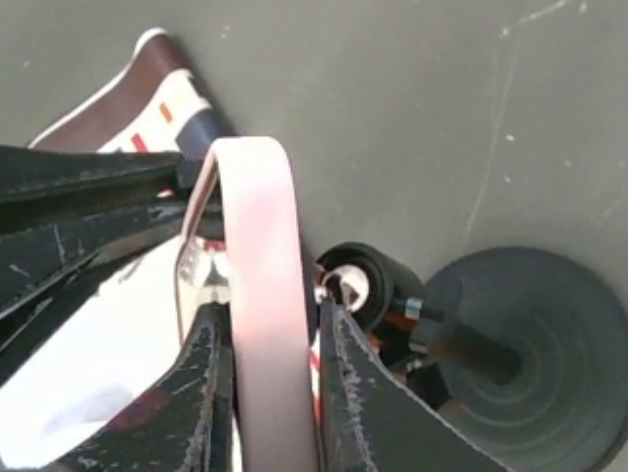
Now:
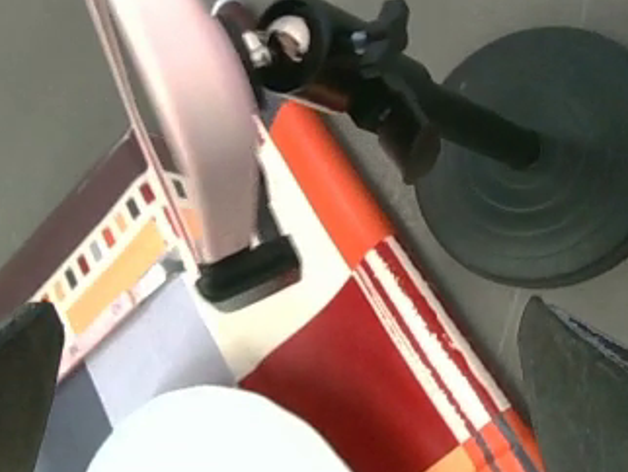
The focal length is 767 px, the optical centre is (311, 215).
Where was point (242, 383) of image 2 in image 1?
hidden
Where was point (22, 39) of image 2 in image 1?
out of view
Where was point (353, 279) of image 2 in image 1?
hidden
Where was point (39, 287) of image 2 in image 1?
out of view
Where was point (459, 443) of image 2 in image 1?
out of view
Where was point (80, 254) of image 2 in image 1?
out of view
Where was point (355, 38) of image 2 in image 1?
moved
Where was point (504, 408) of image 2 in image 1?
hidden
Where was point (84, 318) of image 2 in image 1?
out of view
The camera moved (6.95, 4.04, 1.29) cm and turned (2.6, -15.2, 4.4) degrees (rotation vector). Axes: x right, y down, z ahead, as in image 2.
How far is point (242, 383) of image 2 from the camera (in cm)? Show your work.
Match in image 1: hidden, so can't triangulate
Estimated depth: about 40.7 cm
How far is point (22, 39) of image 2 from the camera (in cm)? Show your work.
Match in image 1: out of view, so can't triangulate
Estimated depth: about 55.7 cm
